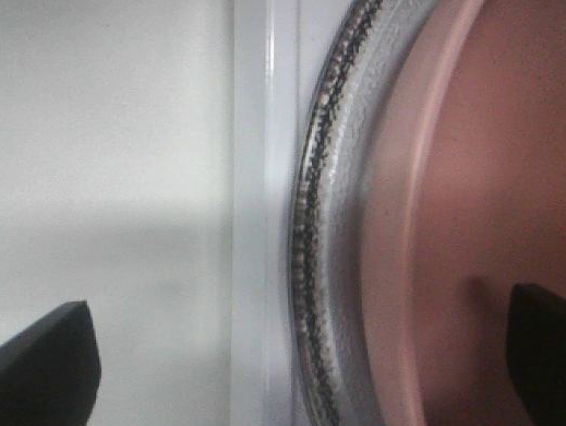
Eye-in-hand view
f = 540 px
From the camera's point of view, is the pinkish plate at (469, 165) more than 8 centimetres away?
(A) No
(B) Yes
B
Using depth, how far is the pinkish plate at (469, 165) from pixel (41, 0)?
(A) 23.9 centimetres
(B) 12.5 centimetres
B
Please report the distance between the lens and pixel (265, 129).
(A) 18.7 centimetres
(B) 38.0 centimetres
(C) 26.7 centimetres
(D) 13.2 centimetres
D
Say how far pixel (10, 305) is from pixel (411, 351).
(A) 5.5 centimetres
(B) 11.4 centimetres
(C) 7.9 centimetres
B
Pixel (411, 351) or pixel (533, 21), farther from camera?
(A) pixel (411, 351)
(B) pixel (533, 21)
B
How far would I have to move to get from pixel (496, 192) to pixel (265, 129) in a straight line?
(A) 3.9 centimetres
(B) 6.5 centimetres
B
